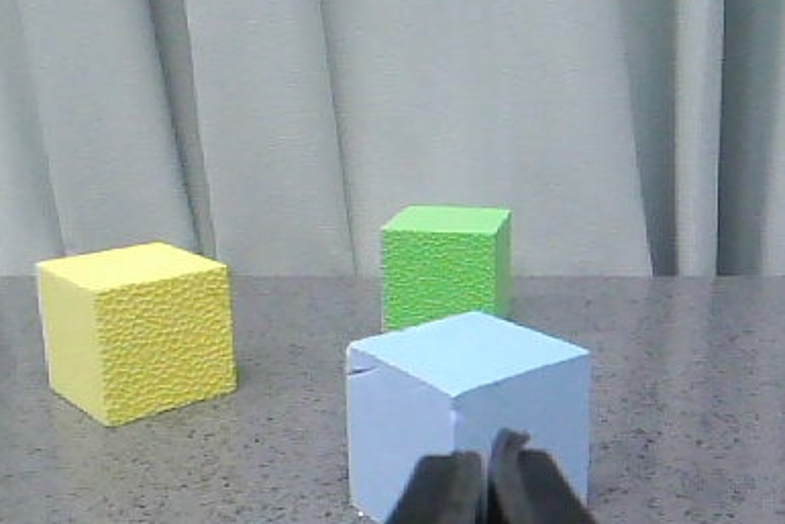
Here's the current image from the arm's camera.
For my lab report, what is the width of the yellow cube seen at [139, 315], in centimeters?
It measures about 8.2cm.

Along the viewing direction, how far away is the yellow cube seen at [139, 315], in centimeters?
Estimated at 41.8cm.

